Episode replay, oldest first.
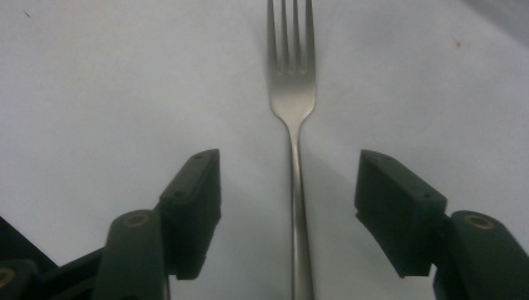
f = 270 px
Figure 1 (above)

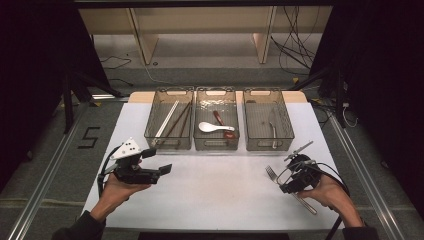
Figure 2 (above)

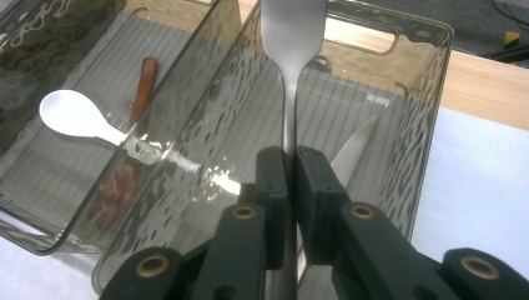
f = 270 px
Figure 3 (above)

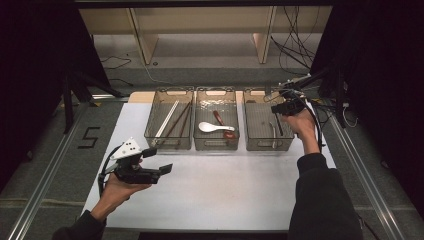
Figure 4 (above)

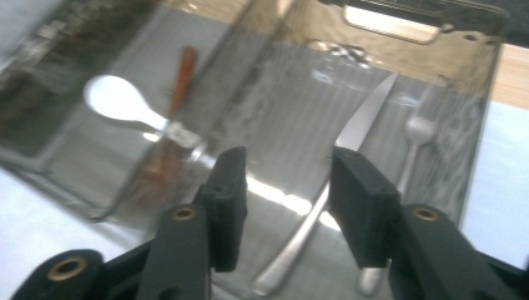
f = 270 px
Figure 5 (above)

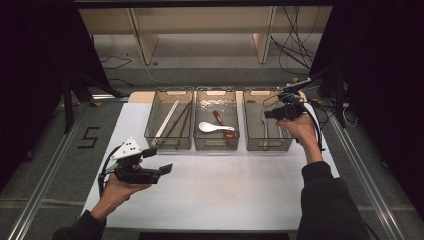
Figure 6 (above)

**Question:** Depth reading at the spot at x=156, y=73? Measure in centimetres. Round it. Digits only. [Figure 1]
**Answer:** 14

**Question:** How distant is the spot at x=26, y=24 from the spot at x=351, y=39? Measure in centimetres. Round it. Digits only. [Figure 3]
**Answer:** 29

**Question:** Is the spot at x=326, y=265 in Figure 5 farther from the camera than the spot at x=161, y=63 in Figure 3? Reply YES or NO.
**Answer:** NO.

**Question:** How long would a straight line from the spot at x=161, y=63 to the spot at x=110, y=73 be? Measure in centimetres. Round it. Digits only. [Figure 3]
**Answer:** 6

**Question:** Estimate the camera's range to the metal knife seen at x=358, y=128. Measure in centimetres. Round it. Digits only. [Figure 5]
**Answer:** 25

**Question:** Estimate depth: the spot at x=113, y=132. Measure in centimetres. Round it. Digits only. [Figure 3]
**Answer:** 25

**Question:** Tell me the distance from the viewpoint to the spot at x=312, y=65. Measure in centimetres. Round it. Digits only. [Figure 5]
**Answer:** 28

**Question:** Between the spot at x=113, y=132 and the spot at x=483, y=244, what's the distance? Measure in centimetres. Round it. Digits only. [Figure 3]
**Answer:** 33

